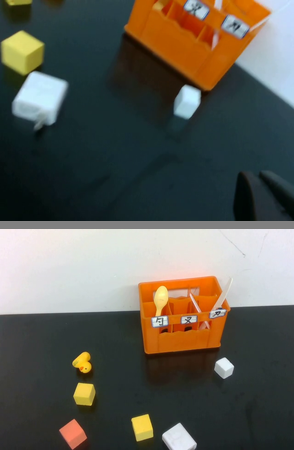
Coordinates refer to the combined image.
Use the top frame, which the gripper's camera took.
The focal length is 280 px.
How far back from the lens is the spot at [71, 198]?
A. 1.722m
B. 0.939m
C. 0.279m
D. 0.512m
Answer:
C.
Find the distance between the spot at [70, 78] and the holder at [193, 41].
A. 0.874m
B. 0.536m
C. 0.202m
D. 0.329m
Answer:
C.
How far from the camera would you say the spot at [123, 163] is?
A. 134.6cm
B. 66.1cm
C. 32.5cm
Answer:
C.
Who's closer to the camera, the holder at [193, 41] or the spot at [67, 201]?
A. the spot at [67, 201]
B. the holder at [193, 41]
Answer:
A.
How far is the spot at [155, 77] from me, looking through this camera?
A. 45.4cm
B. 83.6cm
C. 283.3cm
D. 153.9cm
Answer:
A.
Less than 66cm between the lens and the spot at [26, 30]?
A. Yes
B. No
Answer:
A.
